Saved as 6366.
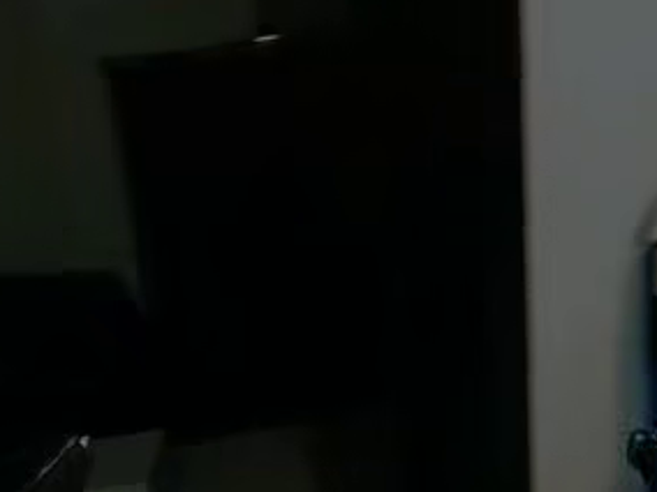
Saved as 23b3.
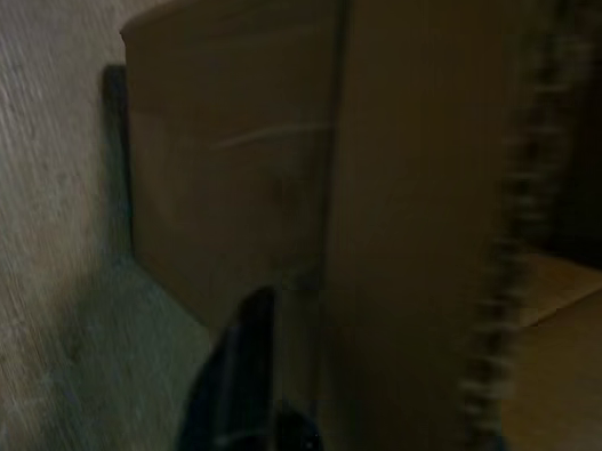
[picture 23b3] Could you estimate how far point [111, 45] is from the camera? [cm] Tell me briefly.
About 25.6 cm.
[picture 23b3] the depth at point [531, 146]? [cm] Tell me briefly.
I'd say 6.9 cm.
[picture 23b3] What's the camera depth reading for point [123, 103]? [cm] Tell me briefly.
Close to 25.6 cm.
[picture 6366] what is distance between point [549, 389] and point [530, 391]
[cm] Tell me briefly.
They're about 1.7 cm apart.
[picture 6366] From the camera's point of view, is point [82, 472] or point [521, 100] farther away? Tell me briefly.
I'd go with point [521, 100].
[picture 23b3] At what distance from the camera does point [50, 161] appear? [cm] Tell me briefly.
The depth is 22.9 cm.
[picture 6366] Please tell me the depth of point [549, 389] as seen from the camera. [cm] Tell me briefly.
81.7 cm.
